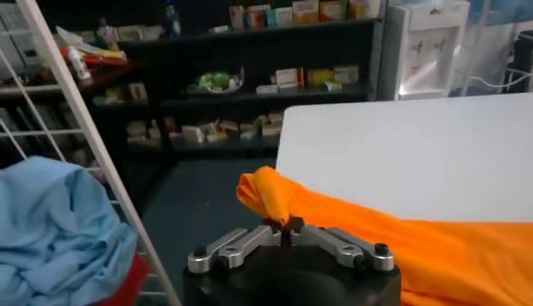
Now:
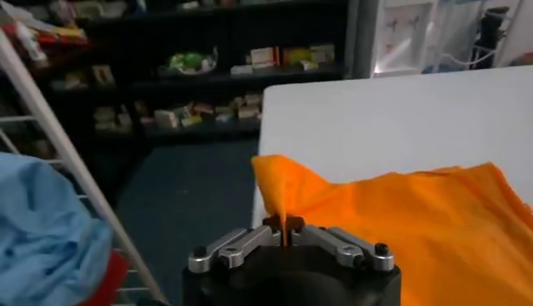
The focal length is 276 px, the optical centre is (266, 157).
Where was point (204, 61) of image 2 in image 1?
[231, 81]
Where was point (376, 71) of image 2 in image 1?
[400, 92]
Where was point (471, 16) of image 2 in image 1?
[503, 38]
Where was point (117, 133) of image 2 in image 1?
[147, 146]
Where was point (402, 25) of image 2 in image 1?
[428, 48]
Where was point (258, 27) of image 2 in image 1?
[284, 49]
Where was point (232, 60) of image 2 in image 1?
[259, 80]
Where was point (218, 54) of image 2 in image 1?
[245, 74]
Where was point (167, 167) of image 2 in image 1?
[191, 180]
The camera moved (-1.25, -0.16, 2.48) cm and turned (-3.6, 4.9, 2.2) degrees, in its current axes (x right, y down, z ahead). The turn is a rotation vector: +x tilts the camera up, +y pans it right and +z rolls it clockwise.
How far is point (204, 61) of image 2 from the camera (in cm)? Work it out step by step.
In image 1: (231, 81)
Lens distortion: small
With the camera's turn undone = (231, 81) rotated by (3.6, -4.9, -2.2) degrees = (202, 63)
Disparity in x = 202 − 204 = -2 px, too small to triangulate
Estimated depth ≈ 157.6 cm
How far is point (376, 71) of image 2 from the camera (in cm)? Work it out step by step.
In image 1: (400, 92)
Lens distortion: small
With the camera's turn undone = (400, 92) rotated by (3.6, -4.9, -2.2) degrees = (371, 72)
Disparity in x = 371 − 376 = -5 px, too small to triangulate
Estimated depth ≈ 152.0 cm
